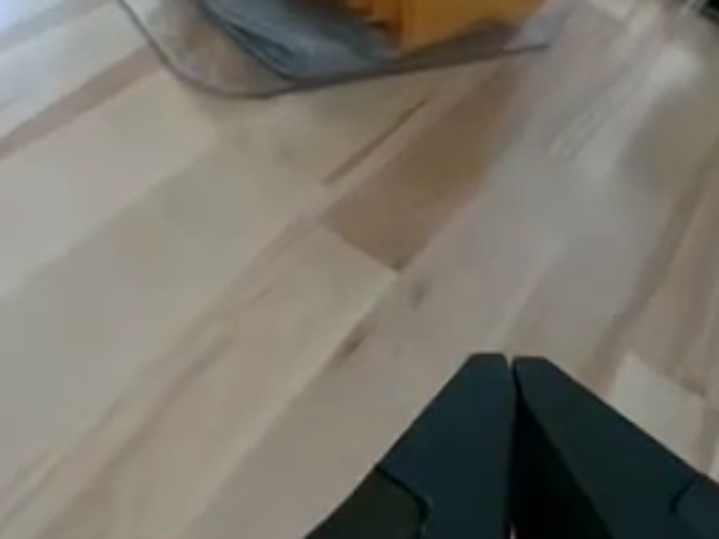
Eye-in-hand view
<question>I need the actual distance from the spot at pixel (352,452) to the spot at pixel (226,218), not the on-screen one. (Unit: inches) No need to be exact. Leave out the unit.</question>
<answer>4</answer>
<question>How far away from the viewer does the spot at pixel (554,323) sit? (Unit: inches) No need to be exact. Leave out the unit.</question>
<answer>14</answer>
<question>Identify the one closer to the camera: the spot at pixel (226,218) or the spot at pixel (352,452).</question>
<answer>spot at pixel (352,452)</answer>
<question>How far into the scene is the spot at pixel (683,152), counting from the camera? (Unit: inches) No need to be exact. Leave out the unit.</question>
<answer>19</answer>
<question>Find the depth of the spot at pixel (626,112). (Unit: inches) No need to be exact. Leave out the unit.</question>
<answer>19</answer>
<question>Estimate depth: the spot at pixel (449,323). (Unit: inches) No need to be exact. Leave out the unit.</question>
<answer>13</answer>
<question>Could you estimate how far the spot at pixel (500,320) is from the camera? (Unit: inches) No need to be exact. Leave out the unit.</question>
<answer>14</answer>
